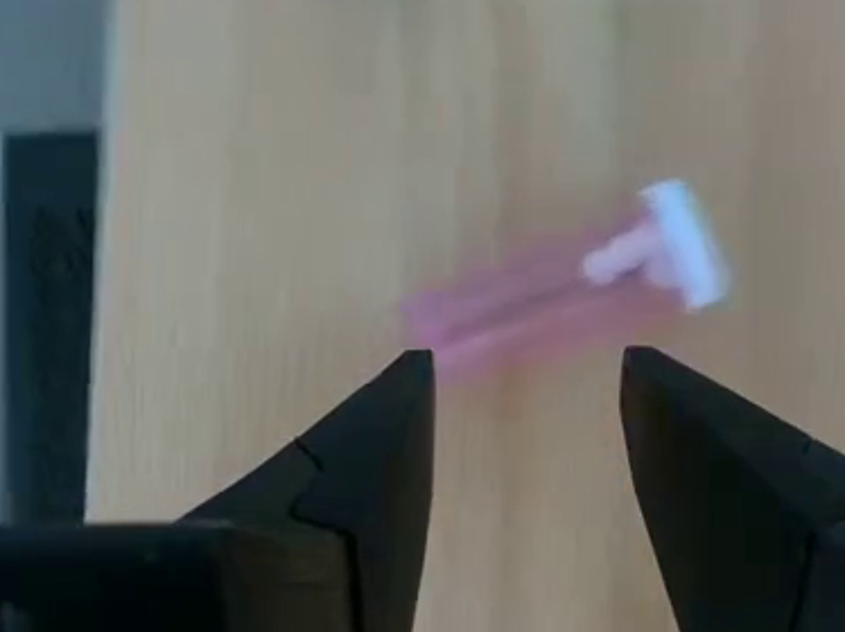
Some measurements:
1. What's the camera depth reading for the pink bottle? Answer in cm.
16 cm
2. How far must I translate sideways so my jaws align with the pink bottle? Answer in cm.
right by 3 cm
